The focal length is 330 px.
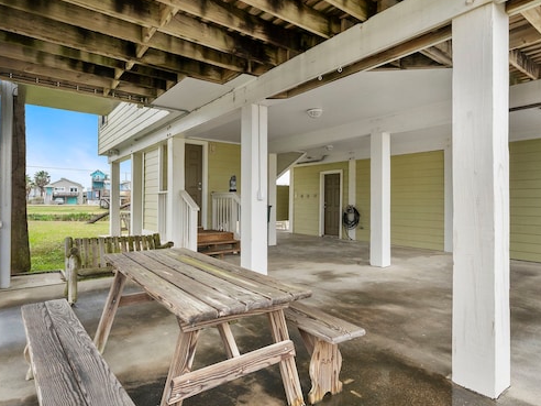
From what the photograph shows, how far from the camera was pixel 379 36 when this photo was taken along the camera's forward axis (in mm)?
2374

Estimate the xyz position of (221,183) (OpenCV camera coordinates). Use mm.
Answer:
(-1140, -463, 7728)

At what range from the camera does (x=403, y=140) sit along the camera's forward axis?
7.84 metres

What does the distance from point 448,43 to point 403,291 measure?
2.83m

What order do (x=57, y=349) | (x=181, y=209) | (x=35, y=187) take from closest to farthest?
(x=57, y=349), (x=181, y=209), (x=35, y=187)

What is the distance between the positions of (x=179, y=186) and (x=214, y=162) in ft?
6.07

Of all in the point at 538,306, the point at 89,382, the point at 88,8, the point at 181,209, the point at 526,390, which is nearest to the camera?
the point at 89,382

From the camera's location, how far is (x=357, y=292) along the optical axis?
4101mm

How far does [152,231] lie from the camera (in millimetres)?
7804

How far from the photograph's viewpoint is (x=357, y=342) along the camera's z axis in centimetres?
261

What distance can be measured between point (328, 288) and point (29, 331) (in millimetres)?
3243

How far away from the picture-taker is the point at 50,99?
550 cm

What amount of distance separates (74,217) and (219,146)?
11.1 meters

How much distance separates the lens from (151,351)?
8.12 ft

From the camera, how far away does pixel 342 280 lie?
15.5ft

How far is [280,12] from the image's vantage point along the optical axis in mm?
2420

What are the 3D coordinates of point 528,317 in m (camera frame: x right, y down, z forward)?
(2.53, 1.12, 3.24)

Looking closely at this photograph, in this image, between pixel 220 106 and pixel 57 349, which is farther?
pixel 220 106

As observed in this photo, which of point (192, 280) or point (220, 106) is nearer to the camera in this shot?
point (192, 280)

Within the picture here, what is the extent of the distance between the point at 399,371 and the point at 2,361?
2.74 m

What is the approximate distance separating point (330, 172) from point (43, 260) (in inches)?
303

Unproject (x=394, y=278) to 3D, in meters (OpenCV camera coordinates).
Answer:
(1.80, 1.10, 4.81)

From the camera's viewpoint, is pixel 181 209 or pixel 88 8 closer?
pixel 88 8
